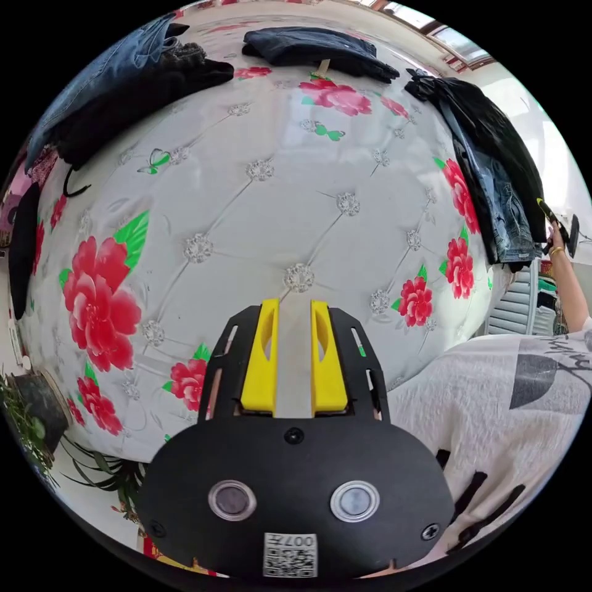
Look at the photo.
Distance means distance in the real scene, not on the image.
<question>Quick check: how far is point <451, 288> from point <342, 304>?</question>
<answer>22.9 cm</answer>
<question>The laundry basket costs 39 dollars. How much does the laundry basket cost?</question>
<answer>39 dollars</answer>
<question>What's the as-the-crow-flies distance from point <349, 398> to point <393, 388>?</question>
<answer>22.7 cm</answer>
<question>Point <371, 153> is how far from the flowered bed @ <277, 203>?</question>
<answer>17.4 cm</answer>
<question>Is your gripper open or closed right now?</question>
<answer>My gripper is open.</answer>
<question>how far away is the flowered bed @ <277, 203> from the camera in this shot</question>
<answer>17.2 cm</answer>
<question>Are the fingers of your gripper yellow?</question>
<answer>Yes, my gripper's fingers are yellow.</answer>
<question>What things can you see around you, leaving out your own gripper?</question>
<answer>Dark clothes, jeans, a floral cover, plants, a person</answer>
